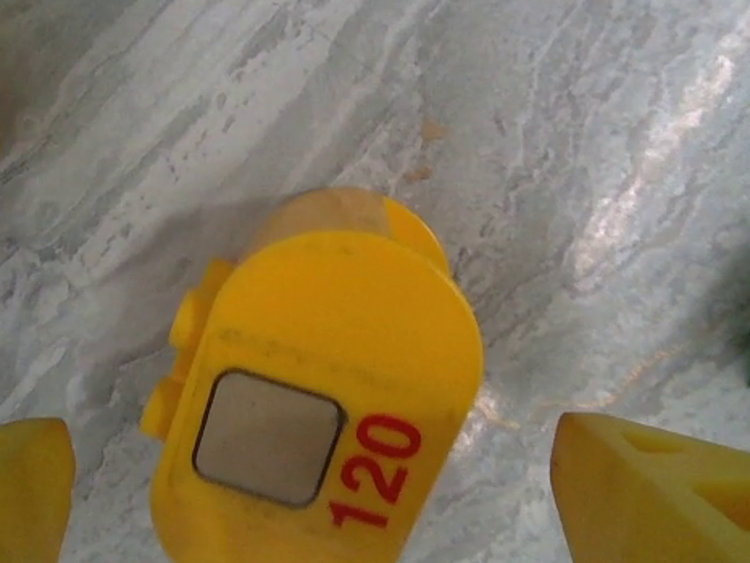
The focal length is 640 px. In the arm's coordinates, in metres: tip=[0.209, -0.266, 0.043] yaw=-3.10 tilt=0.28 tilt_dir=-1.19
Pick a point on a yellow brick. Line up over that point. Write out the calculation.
Yellow brick: at (316, 376)
Where the gripper would land: (308, 452)
Gap right in the image: about 0.002 m
Gap up in the image: about 0.014 m
Image right, in the arm's axes = (cos(yaw), sin(yaw)) = (cos(-3.10), sin(-3.10)) = (-0.999, -0.042)
Image up, in the arm's axes = (-sin(yaw), cos(yaw)) = (0.042, -0.999)
Move = gap right * image right + gap up * image up = 0.002 * (-0.999, -0.042) + 0.014 * (0.042, -0.999) = (-0.001, -0.014) m
New position = tip + move = (0.209, -0.266) + (-0.001, -0.014) = (0.208, -0.280) m
Distance to move = sqrt((-0.001)^2 + (-0.014)^2) = 0.014 m
Already lined up (within 0.02 m)? 0.014 < 0.02, so yes
